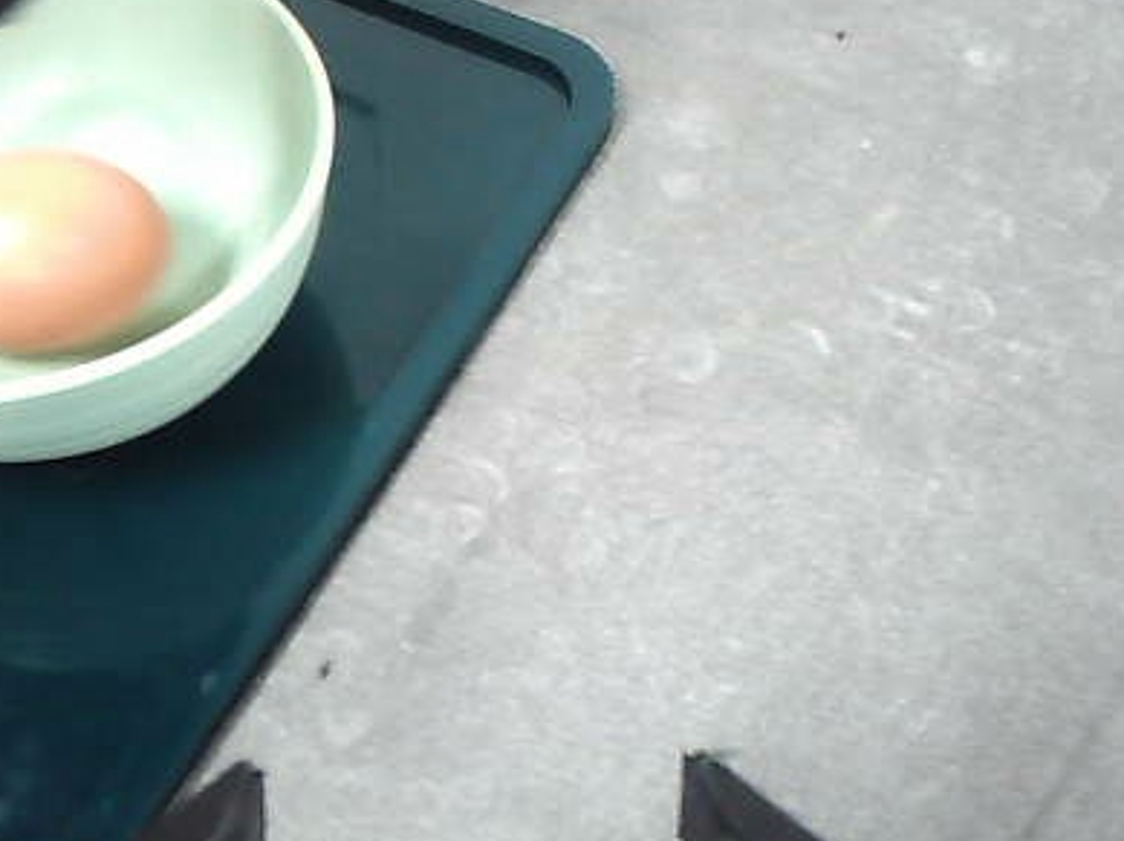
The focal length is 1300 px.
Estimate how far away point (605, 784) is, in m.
0.260
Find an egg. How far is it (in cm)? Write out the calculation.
Location: (33, 247)
Edge pixels: (31, 151), (31, 354)
Size in the image = 354 − 151 = 203 px
Actual size ≈ 4.4 cm
Distance from the camera = focal length × actual size ÷ size in the image = 1300 × 4.4 ÷ 203 = 28.2 cm
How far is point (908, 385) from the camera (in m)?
0.312
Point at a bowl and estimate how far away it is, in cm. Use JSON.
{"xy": [143, 56], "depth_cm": 30.0}
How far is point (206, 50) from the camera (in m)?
0.292
